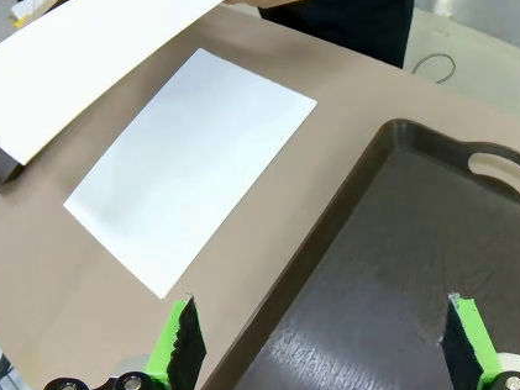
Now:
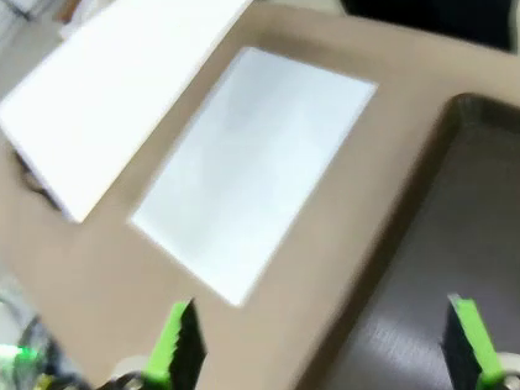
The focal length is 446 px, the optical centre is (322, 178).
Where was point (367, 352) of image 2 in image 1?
[289, 350]
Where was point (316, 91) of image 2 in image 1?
[259, 100]
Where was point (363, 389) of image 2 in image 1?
[280, 386]
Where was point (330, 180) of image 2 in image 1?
[263, 186]
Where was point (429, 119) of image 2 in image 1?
[363, 138]
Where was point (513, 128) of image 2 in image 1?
[441, 156]
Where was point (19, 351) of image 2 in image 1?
out of view
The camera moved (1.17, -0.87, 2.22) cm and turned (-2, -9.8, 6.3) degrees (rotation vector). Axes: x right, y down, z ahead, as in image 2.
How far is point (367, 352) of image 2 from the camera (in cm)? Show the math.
Same point in image 1: (289, 350)
Lens distortion: too large to triangulate
Estimated depth ≈ 38.3 cm
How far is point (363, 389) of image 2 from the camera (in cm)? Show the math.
Same point in image 1: (280, 386)
Lens distortion: too large to triangulate
Estimated depth ≈ 36.9 cm
